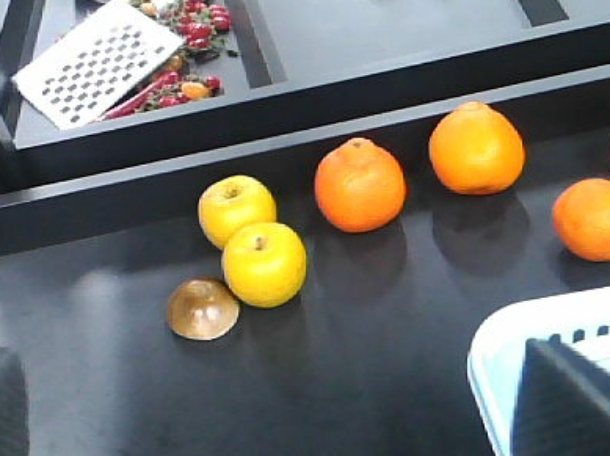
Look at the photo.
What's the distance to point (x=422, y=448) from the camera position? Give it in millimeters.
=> 621 mm
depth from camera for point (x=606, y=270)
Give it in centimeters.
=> 72.5 cm
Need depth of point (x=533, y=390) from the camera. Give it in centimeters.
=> 11.6 cm
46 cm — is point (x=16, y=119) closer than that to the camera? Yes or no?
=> no
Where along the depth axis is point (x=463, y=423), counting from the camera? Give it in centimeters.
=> 63.3 cm
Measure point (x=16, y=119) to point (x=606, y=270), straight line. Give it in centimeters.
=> 78.1 cm
